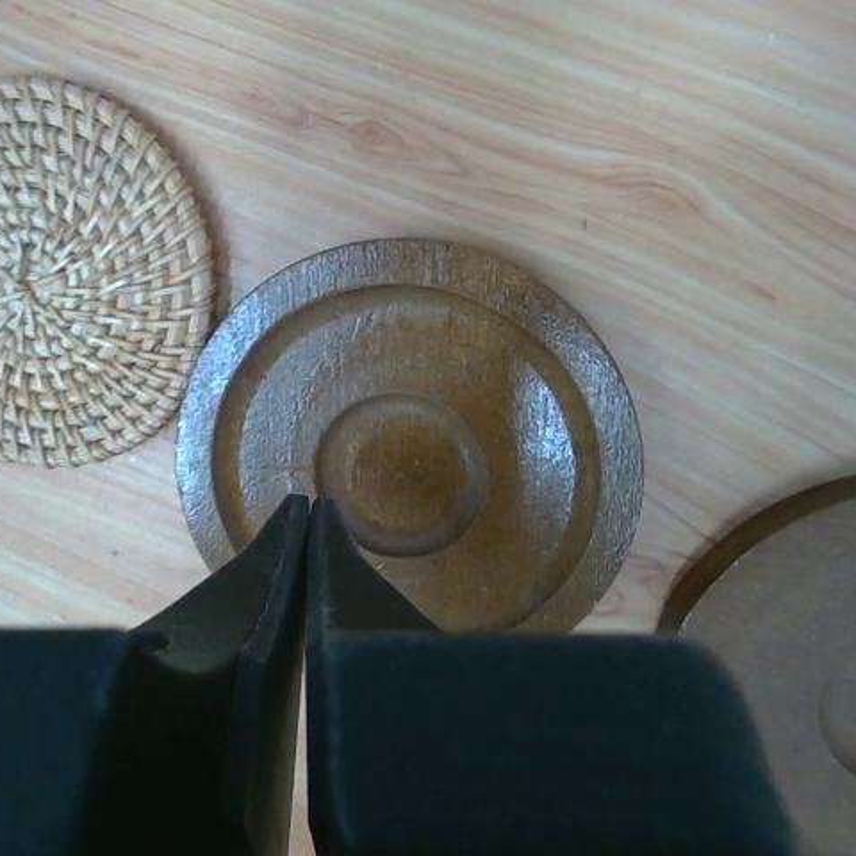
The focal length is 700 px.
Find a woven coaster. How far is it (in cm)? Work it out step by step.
Position in the image: (41, 266)
Endpoints: (17, 79), (61, 463)
Size in pixels = √((61 − 17)² + (463 − 79)²) = 387 px
Actual size ≈ 9.5 cm
Depth = focal length × actual size ÷ size in pixels = 700 × 9.5 ÷ 387 = 17.2 cm
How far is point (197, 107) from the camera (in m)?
0.162
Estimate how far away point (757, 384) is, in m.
0.153
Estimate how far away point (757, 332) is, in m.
0.150
